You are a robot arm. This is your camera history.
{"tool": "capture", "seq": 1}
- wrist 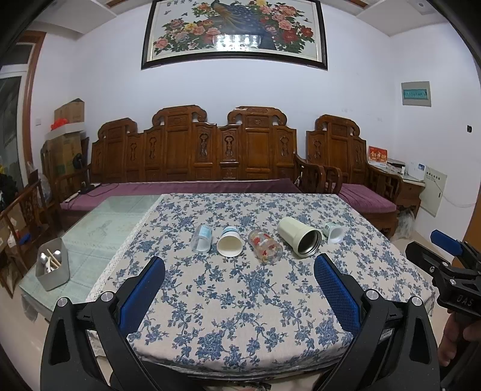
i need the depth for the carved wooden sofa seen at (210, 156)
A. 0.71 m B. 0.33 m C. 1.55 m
C
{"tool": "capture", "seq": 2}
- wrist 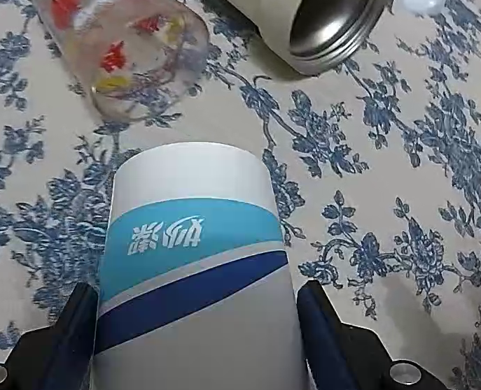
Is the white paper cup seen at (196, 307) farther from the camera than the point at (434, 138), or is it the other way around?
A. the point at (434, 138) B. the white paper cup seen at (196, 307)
A
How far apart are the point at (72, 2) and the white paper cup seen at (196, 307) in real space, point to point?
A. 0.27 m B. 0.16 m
B
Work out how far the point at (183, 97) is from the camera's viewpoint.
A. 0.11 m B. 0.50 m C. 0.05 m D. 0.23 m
D
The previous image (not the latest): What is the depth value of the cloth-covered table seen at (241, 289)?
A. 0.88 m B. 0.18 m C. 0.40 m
C
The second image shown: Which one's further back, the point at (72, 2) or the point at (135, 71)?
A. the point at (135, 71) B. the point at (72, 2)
A
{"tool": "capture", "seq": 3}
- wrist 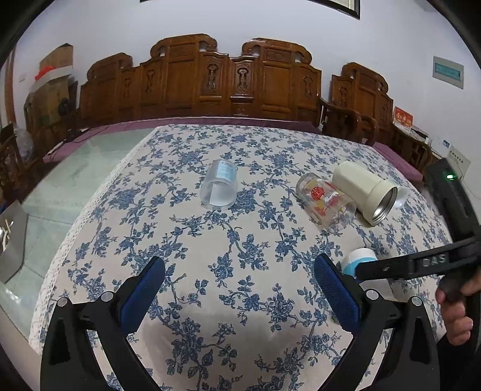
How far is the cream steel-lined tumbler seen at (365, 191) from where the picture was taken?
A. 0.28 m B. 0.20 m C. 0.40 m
A
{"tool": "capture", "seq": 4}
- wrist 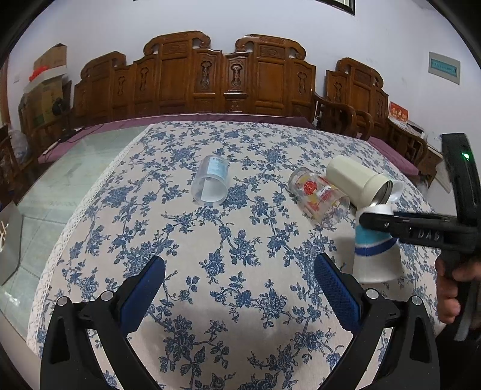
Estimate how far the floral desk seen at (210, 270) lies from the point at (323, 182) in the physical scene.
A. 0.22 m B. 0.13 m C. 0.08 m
A
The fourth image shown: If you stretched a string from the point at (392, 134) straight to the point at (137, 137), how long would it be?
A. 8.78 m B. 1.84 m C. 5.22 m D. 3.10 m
B
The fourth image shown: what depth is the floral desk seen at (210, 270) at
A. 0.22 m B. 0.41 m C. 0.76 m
A
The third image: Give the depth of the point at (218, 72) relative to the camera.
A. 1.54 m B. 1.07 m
B
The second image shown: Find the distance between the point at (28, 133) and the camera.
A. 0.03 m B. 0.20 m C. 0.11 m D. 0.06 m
B
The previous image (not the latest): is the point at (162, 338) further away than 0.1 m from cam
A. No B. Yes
B
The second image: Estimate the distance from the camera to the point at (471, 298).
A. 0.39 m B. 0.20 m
B
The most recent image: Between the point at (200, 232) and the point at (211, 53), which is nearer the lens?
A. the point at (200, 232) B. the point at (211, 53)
A
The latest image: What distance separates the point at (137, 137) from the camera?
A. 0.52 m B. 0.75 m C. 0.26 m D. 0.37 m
A
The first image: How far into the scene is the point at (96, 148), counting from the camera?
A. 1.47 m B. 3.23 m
A
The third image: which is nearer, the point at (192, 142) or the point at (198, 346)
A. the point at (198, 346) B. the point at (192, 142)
A
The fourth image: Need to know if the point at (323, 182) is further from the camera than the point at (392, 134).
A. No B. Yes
A
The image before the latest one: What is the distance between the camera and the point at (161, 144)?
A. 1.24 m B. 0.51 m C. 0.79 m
B
